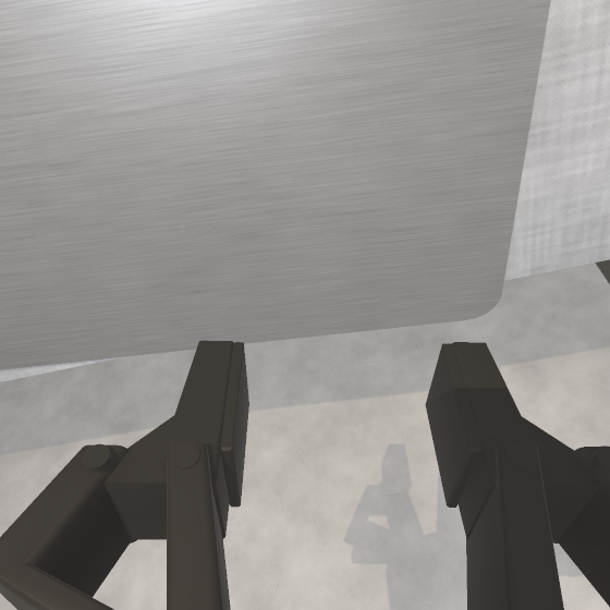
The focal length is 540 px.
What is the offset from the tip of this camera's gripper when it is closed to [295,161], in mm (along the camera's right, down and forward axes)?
(-11, -69, 77)

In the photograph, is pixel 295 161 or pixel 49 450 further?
pixel 49 450

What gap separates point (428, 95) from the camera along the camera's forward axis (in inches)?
7.24

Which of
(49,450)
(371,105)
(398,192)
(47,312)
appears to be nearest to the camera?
(371,105)

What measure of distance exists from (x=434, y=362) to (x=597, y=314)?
200 millimetres

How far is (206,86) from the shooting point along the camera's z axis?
0.18 metres

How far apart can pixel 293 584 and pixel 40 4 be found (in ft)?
1.63

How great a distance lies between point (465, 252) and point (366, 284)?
0.04 m

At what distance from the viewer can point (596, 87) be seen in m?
0.19

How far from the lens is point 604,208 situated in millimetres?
220

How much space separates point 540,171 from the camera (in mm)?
208

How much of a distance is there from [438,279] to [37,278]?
17.7cm

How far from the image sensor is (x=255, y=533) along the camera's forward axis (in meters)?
0.55

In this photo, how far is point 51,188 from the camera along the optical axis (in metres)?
0.20

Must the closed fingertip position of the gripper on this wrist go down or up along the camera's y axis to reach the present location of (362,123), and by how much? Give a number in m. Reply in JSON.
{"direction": "up", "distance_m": 0.080}

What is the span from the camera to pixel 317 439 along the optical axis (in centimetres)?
61.0

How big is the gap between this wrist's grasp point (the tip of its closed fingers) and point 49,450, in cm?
69.5

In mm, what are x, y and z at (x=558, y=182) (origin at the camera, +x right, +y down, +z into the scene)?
(100, -48, 211)

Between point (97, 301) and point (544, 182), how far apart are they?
0.648 ft

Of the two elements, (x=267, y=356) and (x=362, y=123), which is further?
(x=267, y=356)

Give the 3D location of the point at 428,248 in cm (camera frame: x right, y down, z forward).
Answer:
(5.3, -2.4, 22.9)

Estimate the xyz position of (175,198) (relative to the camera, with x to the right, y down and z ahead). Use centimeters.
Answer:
(-5.0, -4.1, 20.9)

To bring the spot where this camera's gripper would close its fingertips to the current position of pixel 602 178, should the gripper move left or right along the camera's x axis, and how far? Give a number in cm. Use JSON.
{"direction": "right", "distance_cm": 10.9}

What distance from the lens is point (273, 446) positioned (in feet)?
2.03

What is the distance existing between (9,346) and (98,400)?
51.4 cm

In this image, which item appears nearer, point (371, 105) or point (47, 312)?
point (371, 105)

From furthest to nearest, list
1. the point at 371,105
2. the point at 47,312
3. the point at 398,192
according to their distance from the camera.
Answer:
the point at 47,312 → the point at 398,192 → the point at 371,105
